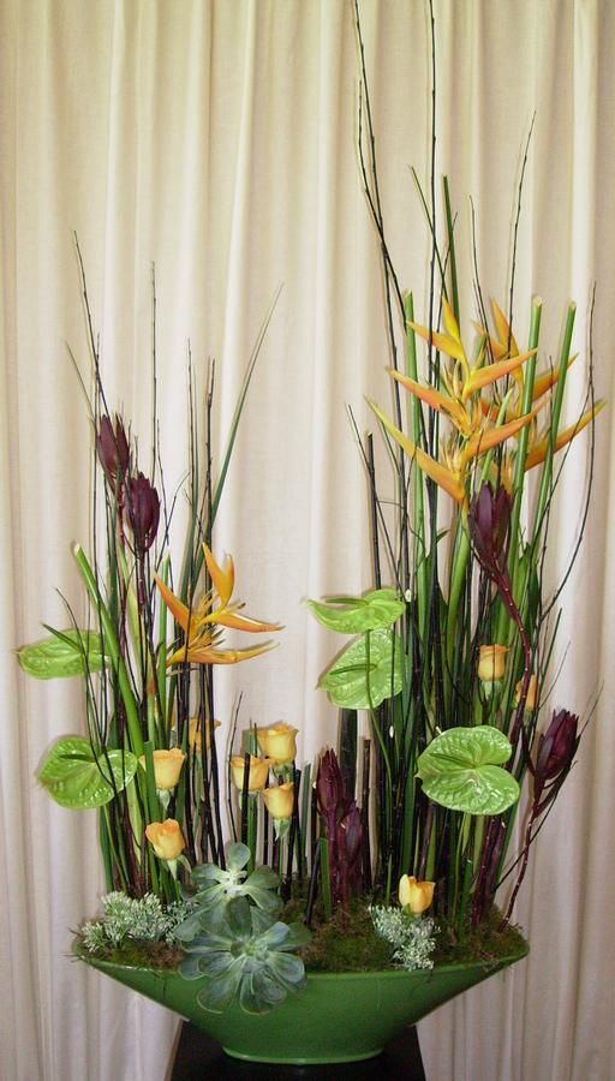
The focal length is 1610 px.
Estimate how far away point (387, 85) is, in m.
2.501
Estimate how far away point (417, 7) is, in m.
2.489
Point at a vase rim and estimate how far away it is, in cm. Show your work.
Location: (336, 974)
Edges: (73, 953), (520, 960)
Size in the image = √((520 - 73)² + (960 - 953)²) = 447 px
Physical size ≈ 54.0 cm
Depth = focal length · physical size / size in the image = 1610 · 54.0 / 447 = 194.5 cm
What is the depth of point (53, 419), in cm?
248.1
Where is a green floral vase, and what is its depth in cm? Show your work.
Location: (316, 1008)
Edges: (85, 961), (525, 954)
Size in the image = √((525 - 85)² + (961 - 954)²) = 440 px
Physical size ≈ 53.0 cm
Depth = focal length · physical size / size in the image = 1610 · 53.0 / 440 = 193.9 cm
